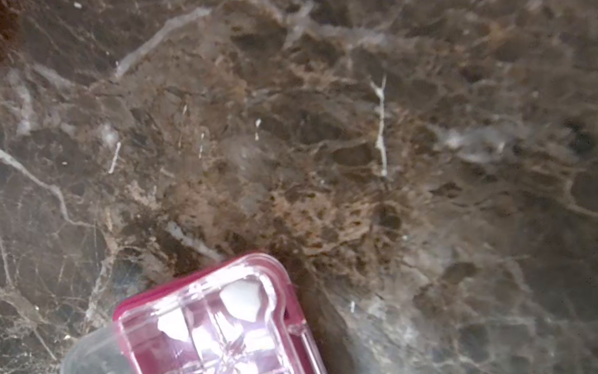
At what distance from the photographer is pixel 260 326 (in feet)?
0.397

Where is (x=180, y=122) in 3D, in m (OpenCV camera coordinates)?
(-0.042, -0.021, 0.128)

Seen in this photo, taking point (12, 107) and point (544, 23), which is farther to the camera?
point (12, 107)

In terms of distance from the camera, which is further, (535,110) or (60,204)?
(60,204)

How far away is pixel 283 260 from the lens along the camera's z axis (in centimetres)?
12.8

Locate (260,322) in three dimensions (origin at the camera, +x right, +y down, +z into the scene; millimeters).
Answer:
(-13, 41, 121)

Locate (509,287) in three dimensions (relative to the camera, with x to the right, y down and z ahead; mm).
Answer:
(55, 27, 119)

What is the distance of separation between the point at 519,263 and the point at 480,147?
0.102 ft

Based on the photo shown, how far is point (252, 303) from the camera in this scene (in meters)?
0.120

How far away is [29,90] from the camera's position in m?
0.136

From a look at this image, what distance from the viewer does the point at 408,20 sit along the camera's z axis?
115mm

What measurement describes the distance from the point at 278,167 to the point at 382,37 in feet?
0.143

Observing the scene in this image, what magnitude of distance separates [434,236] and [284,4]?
0.252 feet

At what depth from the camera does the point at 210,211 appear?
130 mm

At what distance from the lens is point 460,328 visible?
0.122 metres

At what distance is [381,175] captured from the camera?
12.0 centimetres

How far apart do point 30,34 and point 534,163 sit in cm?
17.2

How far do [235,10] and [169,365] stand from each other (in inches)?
4.59

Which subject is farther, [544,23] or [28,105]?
[28,105]

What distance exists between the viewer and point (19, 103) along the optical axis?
138 millimetres
